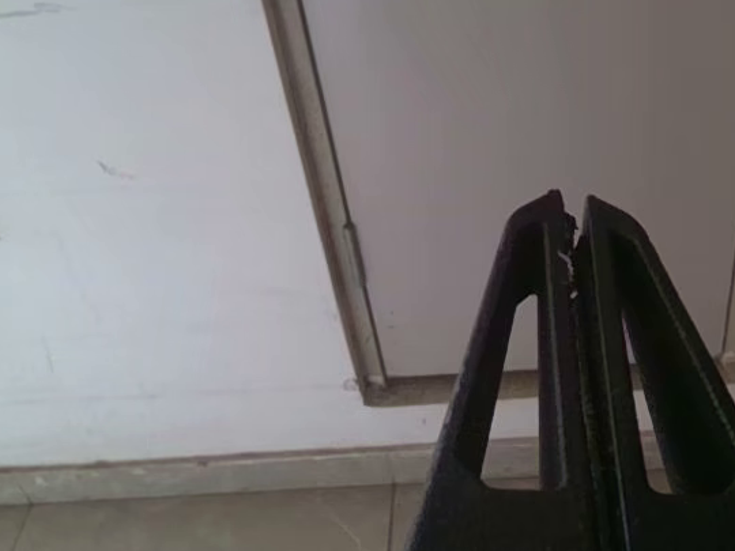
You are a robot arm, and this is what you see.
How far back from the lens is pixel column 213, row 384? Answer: 1.38 metres.
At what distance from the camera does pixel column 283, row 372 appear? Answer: 1.35 metres.
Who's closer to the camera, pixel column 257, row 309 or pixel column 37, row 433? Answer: Pixel column 257, row 309.
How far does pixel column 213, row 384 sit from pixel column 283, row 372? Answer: 0.11 metres.
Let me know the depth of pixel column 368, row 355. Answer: 1.34 metres.
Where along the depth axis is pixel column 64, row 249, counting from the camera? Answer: 1.23 metres.
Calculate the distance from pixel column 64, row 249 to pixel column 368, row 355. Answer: 0.44 metres.
